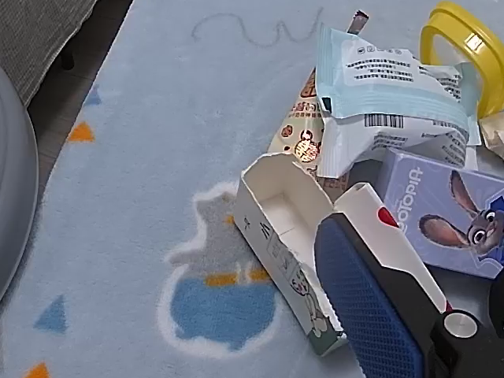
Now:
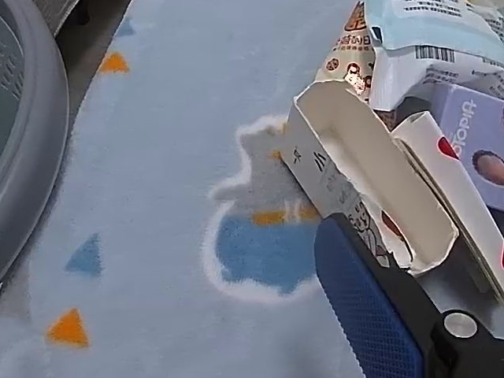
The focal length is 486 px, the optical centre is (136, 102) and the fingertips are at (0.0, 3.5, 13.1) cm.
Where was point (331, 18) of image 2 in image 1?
[291, 79]
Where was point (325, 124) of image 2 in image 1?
[277, 190]
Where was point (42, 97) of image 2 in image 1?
[13, 166]
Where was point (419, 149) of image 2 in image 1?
[357, 221]
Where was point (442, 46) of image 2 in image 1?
[392, 113]
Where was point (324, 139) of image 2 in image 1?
[272, 208]
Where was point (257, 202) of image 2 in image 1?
[210, 265]
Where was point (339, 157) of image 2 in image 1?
[288, 222]
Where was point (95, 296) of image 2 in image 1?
[61, 351]
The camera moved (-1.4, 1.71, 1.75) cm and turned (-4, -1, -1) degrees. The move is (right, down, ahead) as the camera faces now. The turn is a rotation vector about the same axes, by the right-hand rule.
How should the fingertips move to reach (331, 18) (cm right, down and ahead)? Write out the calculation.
In image 1: (291, 79)
Lens distortion: too large to triangulate
Estimated depth: about 26.3 cm
Right of the camera: about 11.3 cm
Down from the camera: about -4.9 cm
From the fingertips = (right, down, depth) - fingertips = (11.3, -4.9, 26.3) - (0.0, 3.5, 13.1) = (11.3, -8.4, 13.2) cm
Would the fingertips close on that exact spot? no
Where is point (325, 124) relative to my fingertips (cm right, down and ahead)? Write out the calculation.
In image 1: (277, 190)
Lens distortion: too large to triangulate
Estimated depth: about 17.1 cm
Right of the camera: about 7.0 cm
Down from the camera: about 0.8 cm
From the fingertips = (right, down, depth) - fingertips = (7.0, 0.8, 17.1) - (0.0, 3.5, 13.1) = (7.0, -2.7, 4.0) cm
Would the fingertips close on that exact spot? no
